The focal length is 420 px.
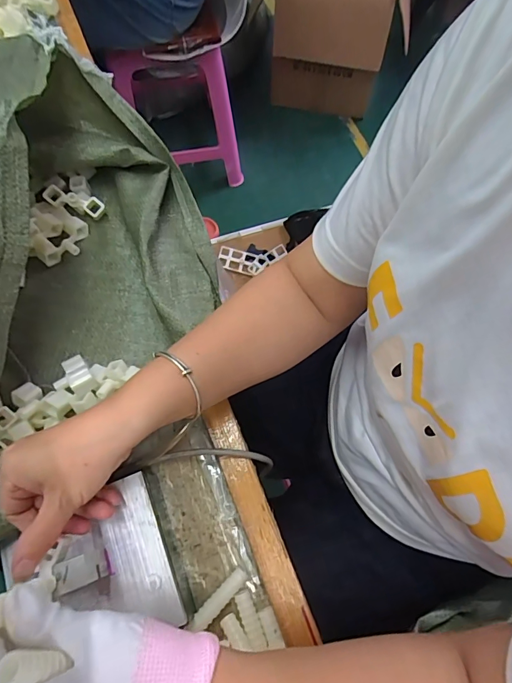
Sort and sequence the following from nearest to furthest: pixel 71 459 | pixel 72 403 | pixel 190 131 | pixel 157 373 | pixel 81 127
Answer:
1. pixel 71 459
2. pixel 157 373
3. pixel 72 403
4. pixel 81 127
5. pixel 190 131

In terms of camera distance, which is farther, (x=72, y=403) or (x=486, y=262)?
(x=72, y=403)

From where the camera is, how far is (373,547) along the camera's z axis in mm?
437

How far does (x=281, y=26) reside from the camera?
4.096ft

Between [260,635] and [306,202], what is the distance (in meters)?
1.402

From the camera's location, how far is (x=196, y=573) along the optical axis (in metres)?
0.374

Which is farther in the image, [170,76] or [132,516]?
[170,76]

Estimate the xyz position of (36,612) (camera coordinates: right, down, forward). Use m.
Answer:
(-0.121, 0.150, 0.232)

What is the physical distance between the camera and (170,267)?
0.464 m

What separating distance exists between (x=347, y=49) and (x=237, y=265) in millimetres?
918

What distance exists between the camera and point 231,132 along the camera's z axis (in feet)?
4.220

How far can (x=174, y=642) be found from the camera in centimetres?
23.5

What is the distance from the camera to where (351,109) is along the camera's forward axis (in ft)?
5.021

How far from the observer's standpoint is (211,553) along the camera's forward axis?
0.379 m

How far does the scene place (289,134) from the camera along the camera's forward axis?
1.467 meters

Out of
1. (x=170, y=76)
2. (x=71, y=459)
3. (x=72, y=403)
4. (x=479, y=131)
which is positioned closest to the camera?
(x=479, y=131)

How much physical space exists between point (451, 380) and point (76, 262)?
1.398 feet

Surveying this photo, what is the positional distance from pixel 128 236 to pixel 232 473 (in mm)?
306

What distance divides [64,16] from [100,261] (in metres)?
0.435

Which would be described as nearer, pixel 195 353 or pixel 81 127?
pixel 195 353

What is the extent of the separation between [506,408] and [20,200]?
37.8 centimetres

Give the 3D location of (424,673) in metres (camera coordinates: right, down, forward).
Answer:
(0.108, 0.213, 0.260)

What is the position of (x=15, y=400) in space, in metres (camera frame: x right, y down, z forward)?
(-0.232, 0.057, 0.410)
